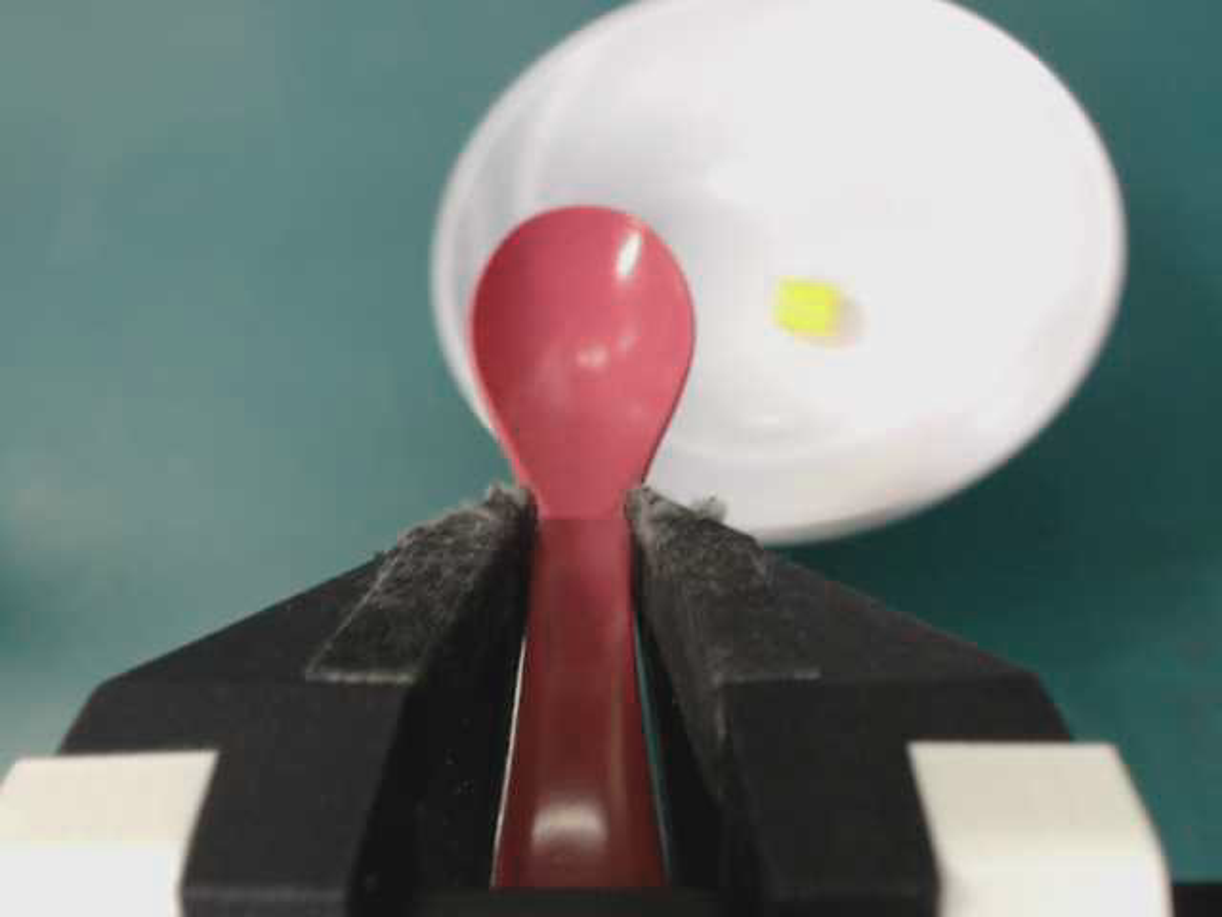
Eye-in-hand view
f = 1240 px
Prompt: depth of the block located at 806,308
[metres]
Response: approx. 0.328 metres

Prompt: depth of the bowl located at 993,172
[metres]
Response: approx. 0.317 metres

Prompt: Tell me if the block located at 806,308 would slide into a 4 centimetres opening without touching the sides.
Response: yes

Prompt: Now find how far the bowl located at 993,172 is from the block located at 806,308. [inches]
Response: approx. 2.3 inches

